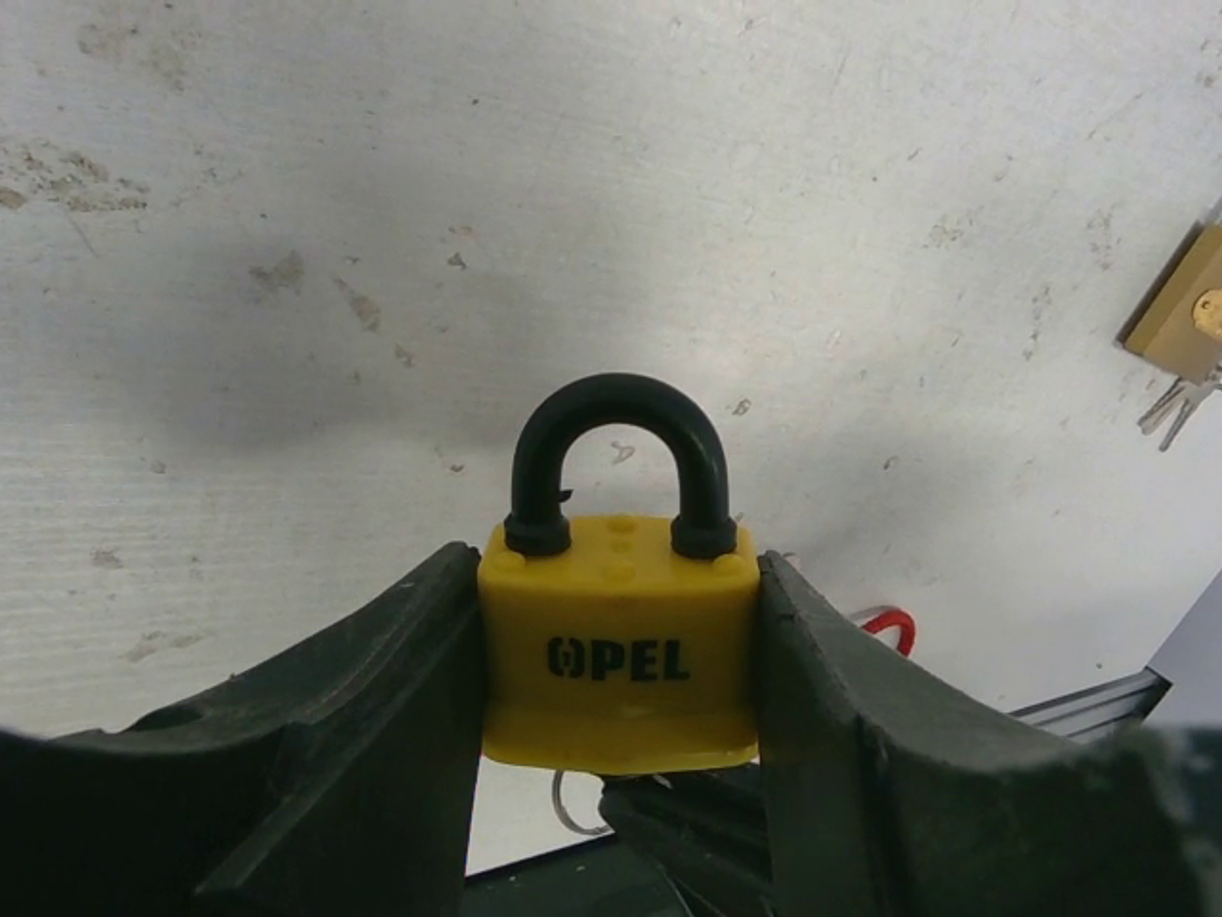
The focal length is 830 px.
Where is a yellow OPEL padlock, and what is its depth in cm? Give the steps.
Position in the image: (613, 593)
Edges: (618, 375), (618, 772)
Apparent span = 772 - 375 = 397 px
Actual span ≈ 6.1 cm
Depth = focal length * actual span / apparent span = 830 * 6.1 / 397 = 12.8 cm
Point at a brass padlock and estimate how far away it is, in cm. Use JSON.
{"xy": [1215, 291], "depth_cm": 29.7}
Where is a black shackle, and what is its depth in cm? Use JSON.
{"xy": [602, 400], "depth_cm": 12.0}
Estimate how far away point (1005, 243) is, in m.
0.25
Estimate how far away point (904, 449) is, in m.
0.28
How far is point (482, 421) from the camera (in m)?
0.19
